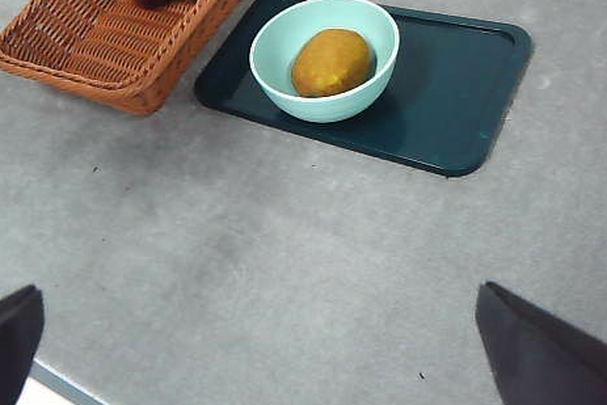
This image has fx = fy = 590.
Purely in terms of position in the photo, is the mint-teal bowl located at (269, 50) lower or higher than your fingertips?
higher
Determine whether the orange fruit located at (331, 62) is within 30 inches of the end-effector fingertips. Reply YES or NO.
YES
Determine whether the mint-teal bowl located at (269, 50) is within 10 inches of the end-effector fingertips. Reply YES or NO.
NO
